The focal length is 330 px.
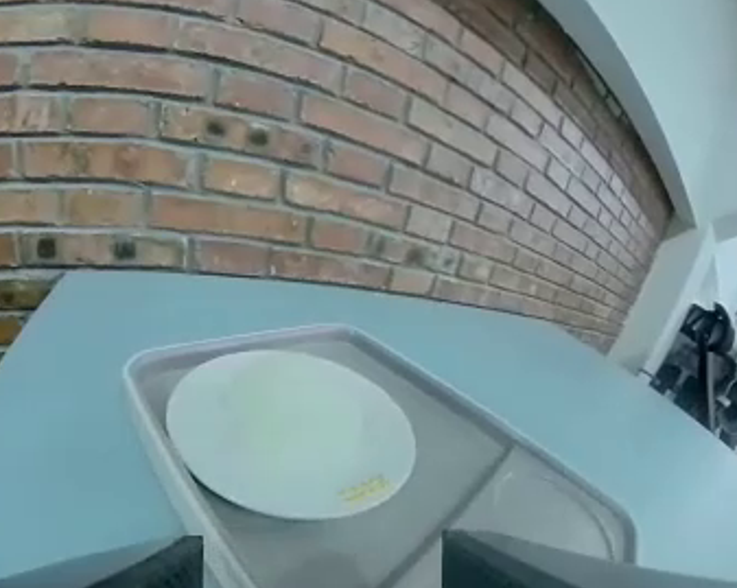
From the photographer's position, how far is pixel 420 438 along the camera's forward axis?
0.713ft

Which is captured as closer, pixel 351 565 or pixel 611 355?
pixel 351 565

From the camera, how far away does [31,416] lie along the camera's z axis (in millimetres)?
133

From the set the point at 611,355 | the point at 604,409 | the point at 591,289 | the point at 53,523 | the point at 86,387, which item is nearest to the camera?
the point at 53,523

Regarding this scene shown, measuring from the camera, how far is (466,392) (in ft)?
1.133

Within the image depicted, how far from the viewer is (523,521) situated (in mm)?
161

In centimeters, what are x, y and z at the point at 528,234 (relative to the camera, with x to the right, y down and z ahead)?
(41.1, -16.3, 84.8)

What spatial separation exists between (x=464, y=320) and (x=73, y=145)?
0.695 metres

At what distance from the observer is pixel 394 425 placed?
21.6 cm

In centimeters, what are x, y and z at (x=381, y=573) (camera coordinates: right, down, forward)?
(0.9, 12.0, 11.1)

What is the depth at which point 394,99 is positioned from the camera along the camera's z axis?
1.783ft

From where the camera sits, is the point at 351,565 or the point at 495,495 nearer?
the point at 351,565

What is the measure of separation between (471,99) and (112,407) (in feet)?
2.401

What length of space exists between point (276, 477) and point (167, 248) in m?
0.416

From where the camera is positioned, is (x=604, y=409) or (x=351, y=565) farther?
(x=604, y=409)

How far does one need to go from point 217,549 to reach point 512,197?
0.848 metres

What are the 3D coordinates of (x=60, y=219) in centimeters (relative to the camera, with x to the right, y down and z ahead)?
(-40.3, -12.5, 34.2)

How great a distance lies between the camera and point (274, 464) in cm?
15.1

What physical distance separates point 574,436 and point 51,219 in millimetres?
707

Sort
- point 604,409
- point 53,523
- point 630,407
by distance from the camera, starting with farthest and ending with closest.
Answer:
point 630,407, point 604,409, point 53,523

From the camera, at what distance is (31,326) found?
217 mm

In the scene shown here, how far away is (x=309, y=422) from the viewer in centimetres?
19.3

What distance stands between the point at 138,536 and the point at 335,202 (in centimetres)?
52.7
